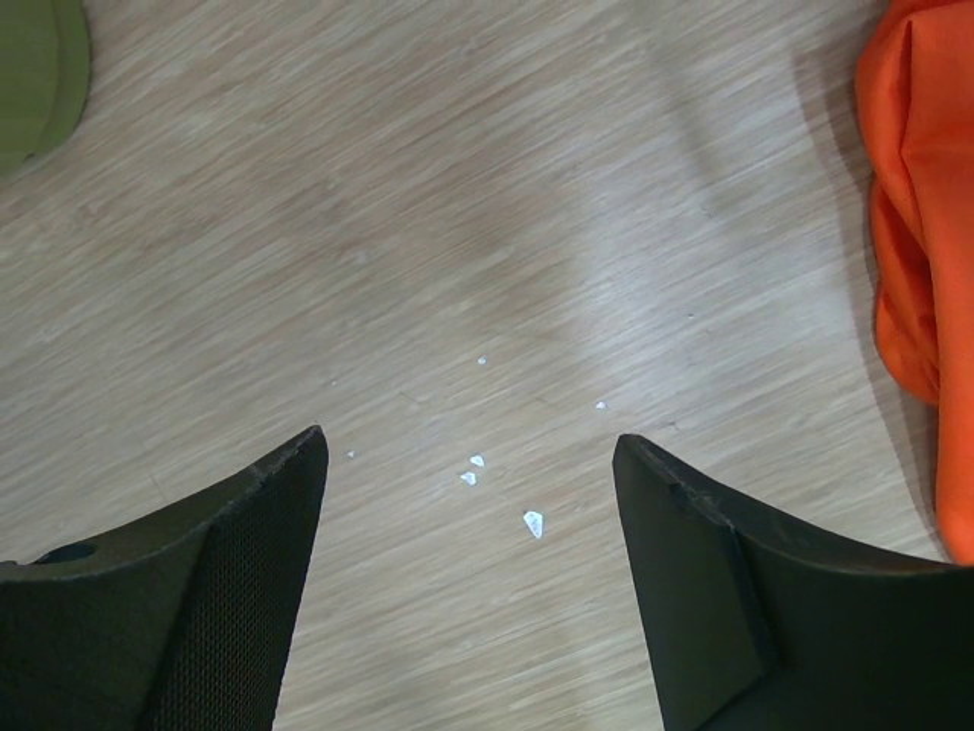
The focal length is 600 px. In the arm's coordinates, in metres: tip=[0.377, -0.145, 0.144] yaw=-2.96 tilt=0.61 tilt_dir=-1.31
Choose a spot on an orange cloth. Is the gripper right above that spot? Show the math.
Orange cloth: at (915, 76)
Where the gripper would land: (493, 332)
Error right in the picture ~ 0.146 m
Error up in the picture ~ 0.099 m
Picture right, in the arm's axes = (cos(yaw), sin(yaw)) = (cos(-2.96), sin(-2.96)) = (-0.984, -0.181)
Picture up, in the arm's axes = (-sin(yaw), cos(yaw)) = (0.181, -0.984)
Move = error right * picture right + error up * picture up = 0.146 * (-0.984, -0.181) + 0.099 * (0.181, -0.984) = (-0.126, -0.124) m
Goal = tip + move = (0.377, -0.145) + (-0.126, -0.124) = (0.251, -0.269) m
Length of the move = sqrt((-0.126)**2 + (-0.124)**2) = 0.177 m
Lined up (within 0.02 m)? 0.177 >= 0.02, so no
